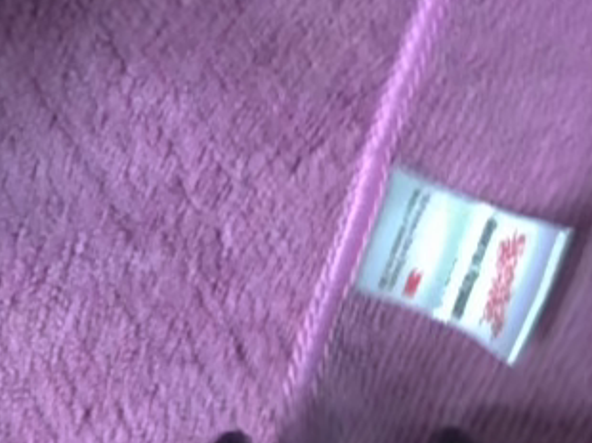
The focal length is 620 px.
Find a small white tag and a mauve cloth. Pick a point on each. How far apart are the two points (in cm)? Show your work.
Small white tag: at (461, 262), depth ≈ 10.9 cm
Mauve cloth: at (79, 109), depth ≈ 11.0 cm
Offset in the image plane ≈ 7.3 cm
Depth offset = 11.0 - 10.9 = 0.1 cm
Straight-line distance = √(offset in the image plane² + depth offset²) = √(7.3² + 0.1²) = 7.3 cm
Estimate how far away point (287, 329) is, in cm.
11.2
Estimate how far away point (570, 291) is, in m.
0.11
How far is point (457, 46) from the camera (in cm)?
11.0
